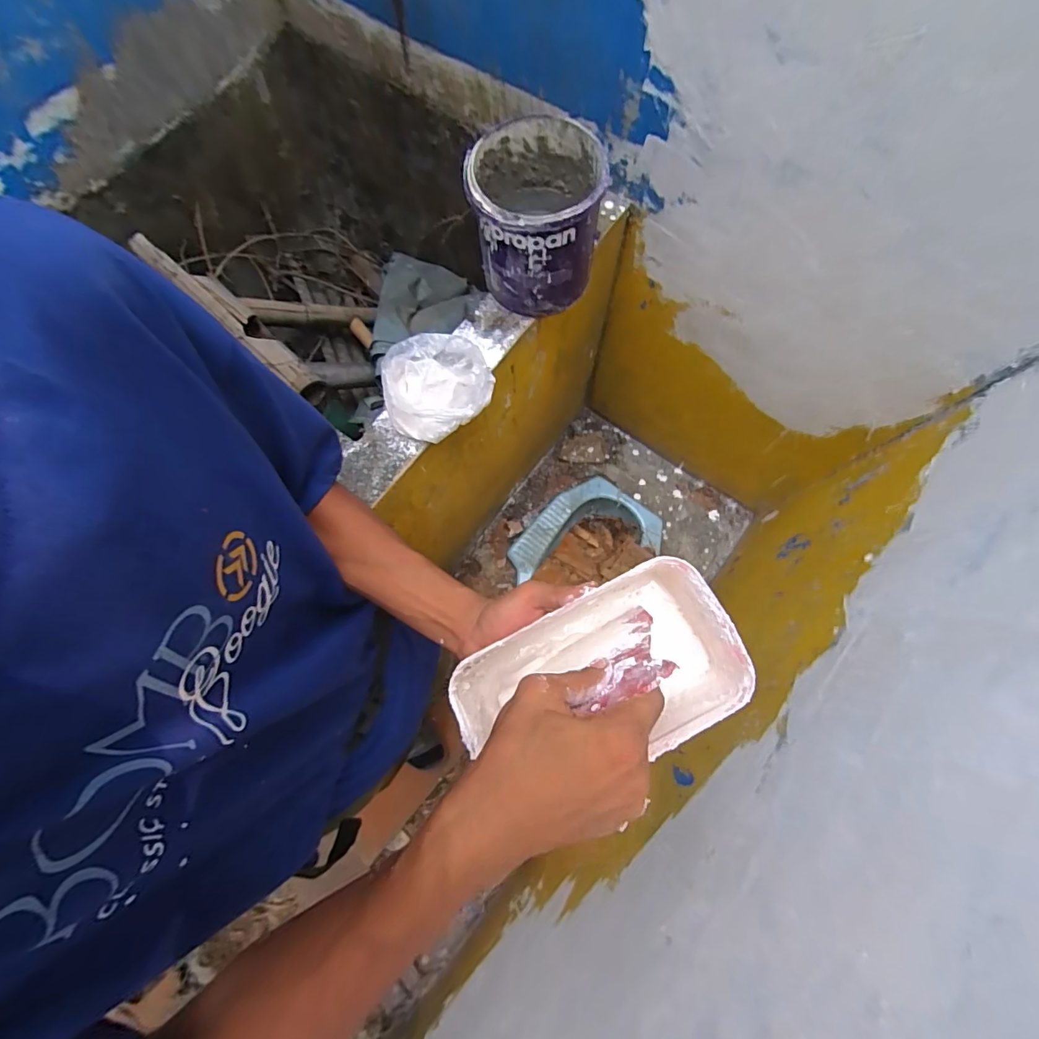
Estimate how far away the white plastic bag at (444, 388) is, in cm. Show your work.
Edges: (380, 384), (494, 384)
Physical size ~ 16.8 cm
Size in pixels = 494 - 380 = 114 px
Focal length ~ 480 px
Distance from the camera = focal length * physical size / size in pixels = 480 * 16.8 / 114 = 70.7 cm
